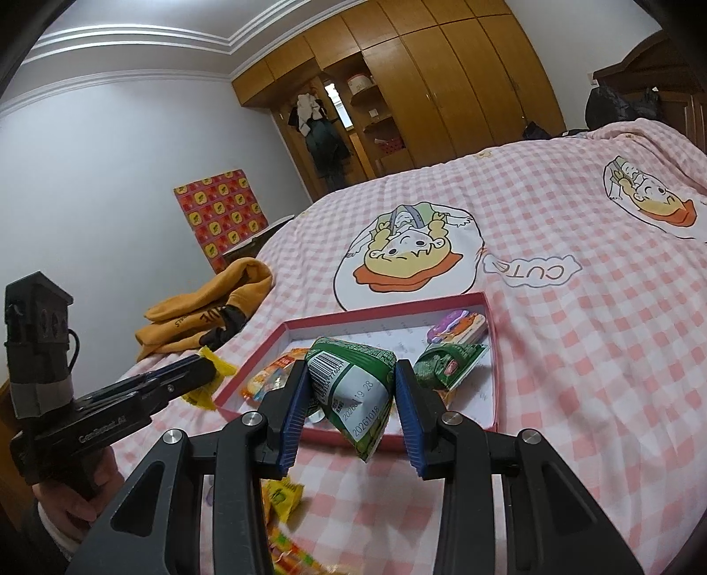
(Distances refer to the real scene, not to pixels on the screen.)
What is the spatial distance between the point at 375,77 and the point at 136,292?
8.733 ft

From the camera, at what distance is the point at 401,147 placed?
2559 millimetres

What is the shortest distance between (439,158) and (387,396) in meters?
2.641

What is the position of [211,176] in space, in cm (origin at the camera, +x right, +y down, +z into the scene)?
(-128.0, -108.4, 202.3)

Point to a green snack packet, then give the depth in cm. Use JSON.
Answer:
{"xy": [353, 397], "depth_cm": 10.5}

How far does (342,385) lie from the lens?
0.353 feet

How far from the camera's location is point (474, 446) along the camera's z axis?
6.3 cm

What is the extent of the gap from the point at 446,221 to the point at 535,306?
30.1cm

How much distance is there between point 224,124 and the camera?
2.186m

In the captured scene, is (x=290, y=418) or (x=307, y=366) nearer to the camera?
(x=290, y=418)

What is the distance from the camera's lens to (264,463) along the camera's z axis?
64 millimetres

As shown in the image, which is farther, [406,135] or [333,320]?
[406,135]

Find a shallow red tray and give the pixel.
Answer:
(494, 389)

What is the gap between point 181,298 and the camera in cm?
61.4

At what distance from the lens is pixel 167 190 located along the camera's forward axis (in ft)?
5.256

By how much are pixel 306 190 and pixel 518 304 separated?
3.559 meters

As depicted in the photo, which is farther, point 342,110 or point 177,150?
point 342,110

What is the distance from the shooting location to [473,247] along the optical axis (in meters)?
0.401

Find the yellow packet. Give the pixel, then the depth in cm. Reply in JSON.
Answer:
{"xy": [212, 358], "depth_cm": 18.1}

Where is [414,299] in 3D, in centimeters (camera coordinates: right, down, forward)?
(8.1, 0.2, 36.4)
